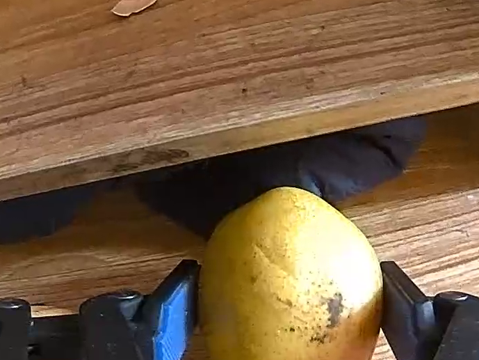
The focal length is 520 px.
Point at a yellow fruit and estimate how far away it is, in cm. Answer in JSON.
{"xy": [288, 285], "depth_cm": 11.3}
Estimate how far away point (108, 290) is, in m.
0.18
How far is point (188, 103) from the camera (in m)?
0.14
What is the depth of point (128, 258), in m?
0.19
